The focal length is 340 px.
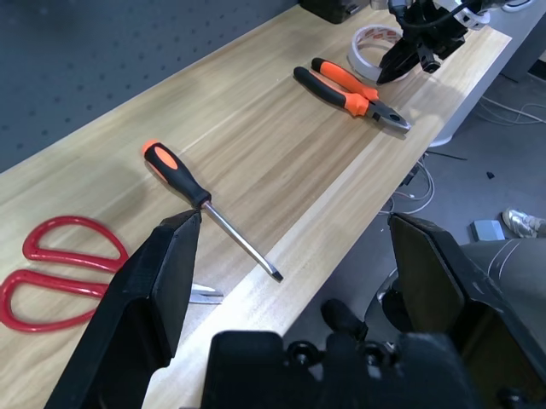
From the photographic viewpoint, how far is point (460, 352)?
82mm

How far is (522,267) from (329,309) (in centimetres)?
54.2

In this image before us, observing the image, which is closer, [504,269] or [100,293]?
[100,293]

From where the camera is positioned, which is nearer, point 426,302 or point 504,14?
point 426,302

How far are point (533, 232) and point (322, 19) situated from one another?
0.950 meters

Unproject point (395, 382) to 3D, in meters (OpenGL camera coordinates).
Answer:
(0.020, -0.029, -0.055)

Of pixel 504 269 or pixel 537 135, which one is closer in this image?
pixel 504 269

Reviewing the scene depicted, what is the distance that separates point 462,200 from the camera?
112.7 centimetres

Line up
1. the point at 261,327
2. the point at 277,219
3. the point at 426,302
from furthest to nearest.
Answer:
the point at 277,219 → the point at 261,327 → the point at 426,302

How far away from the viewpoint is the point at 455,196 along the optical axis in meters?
1.133

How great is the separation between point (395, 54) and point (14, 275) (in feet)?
1.437

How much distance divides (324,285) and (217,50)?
2.176 ft

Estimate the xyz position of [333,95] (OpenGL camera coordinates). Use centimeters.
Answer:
(7.2, 12.8, -39.1)

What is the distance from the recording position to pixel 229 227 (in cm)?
29.8

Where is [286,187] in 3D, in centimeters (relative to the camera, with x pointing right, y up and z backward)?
(1.4, 1.8, -33.2)

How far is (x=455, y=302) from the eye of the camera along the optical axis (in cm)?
8.1

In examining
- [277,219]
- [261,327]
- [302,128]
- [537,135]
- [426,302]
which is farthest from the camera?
[537,135]

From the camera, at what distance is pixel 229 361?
58 mm

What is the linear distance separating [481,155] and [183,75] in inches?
48.25

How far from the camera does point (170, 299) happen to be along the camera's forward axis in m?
0.093

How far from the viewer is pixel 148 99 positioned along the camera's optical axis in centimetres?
37.9

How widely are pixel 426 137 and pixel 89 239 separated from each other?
1.207 ft

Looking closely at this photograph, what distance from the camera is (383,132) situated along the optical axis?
1.264ft
